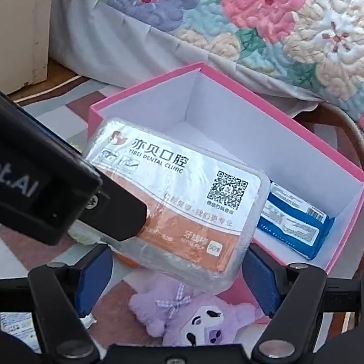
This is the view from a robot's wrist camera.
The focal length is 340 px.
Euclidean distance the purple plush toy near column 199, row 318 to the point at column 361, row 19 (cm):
36.0
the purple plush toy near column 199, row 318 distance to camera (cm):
29.1
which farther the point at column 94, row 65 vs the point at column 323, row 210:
point at column 94, row 65
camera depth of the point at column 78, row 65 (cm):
54.6
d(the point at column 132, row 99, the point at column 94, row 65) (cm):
19.9
